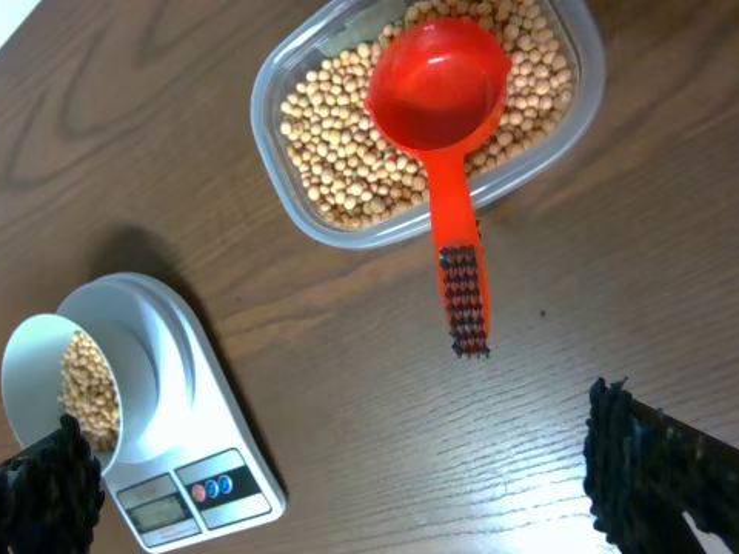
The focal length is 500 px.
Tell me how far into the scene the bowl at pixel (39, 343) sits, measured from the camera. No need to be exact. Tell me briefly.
Somewhere near 37cm.
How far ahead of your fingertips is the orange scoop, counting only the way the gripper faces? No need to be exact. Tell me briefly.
Estimated 18cm.
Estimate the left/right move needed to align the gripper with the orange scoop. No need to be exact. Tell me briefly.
Roughly 5cm to the right for the orange scoop.
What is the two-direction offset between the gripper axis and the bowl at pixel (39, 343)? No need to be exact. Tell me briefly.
Shift 21cm to the left and 13cm down.
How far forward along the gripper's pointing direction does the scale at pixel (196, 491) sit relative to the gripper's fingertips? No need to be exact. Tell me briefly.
The scale: 21cm.
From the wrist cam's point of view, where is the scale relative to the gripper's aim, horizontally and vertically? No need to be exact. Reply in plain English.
Needs 10cm to the left and 24cm down to point at the scale.
